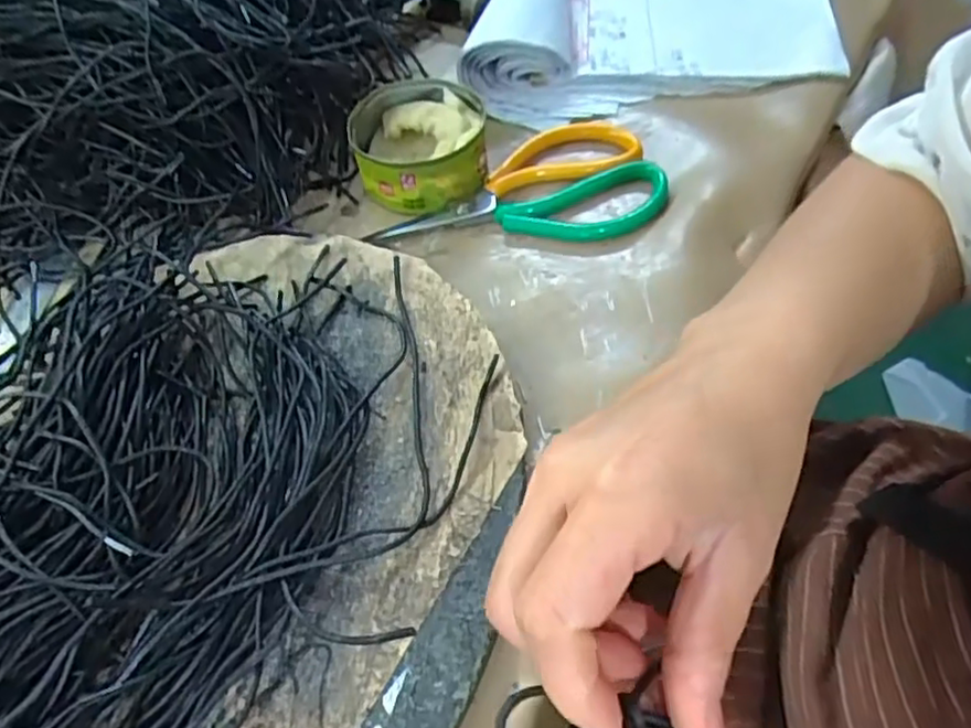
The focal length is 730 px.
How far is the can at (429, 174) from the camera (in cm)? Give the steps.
Edge pixels: (350, 147), (485, 147)
Real size parallel to the image plane ≈ 8.5 cm
Apparent size = 485 − 350 = 135 px
Depth = focal length × real size / apparent size = 730 × 8.5 / 135 = 46.0 cm
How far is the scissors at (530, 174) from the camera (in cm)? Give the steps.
Edge pixels: (366, 241), (667, 181)
Real size parallel to the image plane ≈ 18.8 cm
Apparent size = √((667 − 366)² + (241 − 181)²) = 307 px
Depth = focal length × real size / apparent size = 730 × 18.8 / 307 = 44.7 cm
